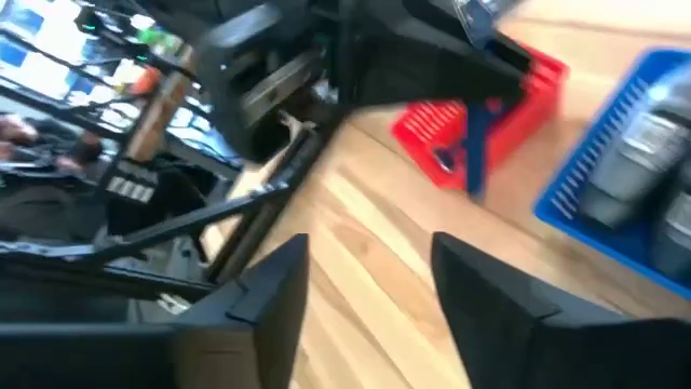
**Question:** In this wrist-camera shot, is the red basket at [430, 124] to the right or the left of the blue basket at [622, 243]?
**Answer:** left

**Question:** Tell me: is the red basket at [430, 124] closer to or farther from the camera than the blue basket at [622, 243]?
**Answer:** farther

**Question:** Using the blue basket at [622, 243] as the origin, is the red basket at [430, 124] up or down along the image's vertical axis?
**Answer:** up

